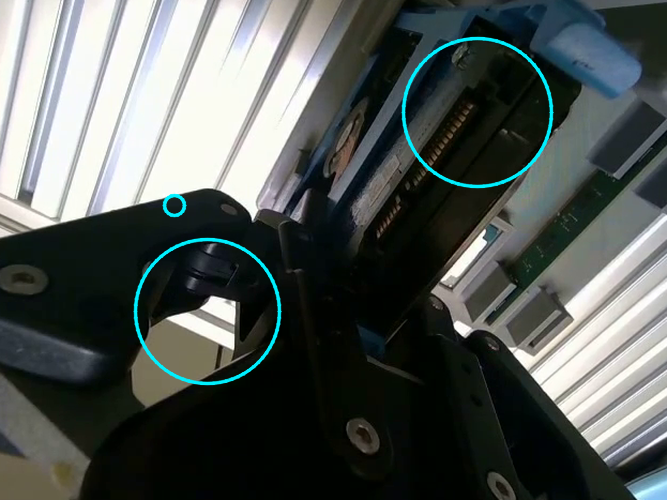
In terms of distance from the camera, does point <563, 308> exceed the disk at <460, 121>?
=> Yes
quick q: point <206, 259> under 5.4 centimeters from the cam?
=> No
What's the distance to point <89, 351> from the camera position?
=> Approximately 6.2 centimeters
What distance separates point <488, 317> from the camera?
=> Approximately 26.0 centimeters
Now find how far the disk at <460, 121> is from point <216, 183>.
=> Approximately 18.3 centimeters
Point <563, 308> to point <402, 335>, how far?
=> Approximately 19.0 centimeters
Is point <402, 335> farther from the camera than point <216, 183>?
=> No
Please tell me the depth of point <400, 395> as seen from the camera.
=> Approximately 8.7 centimeters
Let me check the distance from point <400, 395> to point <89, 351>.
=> Approximately 5.8 centimeters
